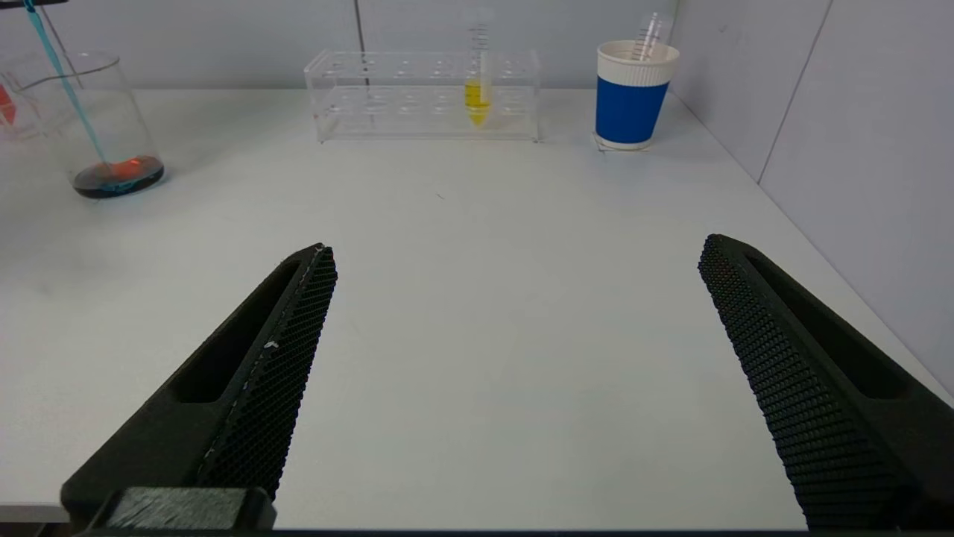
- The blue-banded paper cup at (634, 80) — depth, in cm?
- 45.0 centimeters.
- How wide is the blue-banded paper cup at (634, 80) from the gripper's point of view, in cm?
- 6.3 centimeters.
